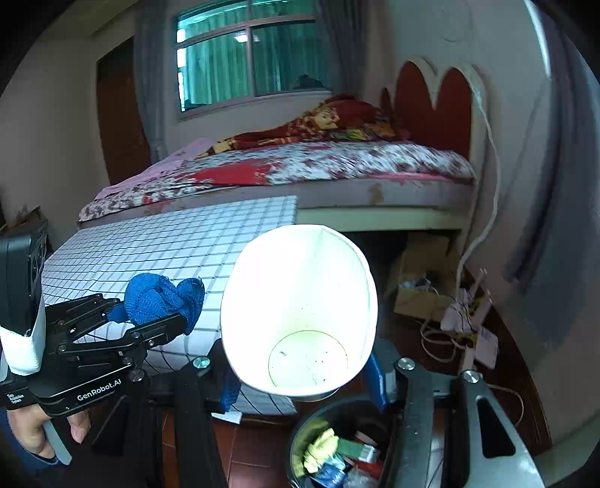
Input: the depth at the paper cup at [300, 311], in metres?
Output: 0.121 metres
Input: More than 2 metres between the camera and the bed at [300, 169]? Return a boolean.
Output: False
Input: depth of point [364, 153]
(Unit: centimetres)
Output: 74.2 centimetres
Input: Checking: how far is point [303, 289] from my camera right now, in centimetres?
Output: 12.3 centimetres
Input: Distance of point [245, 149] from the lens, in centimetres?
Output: 133.7 centimetres
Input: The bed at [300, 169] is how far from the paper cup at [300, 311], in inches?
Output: 27.0 inches
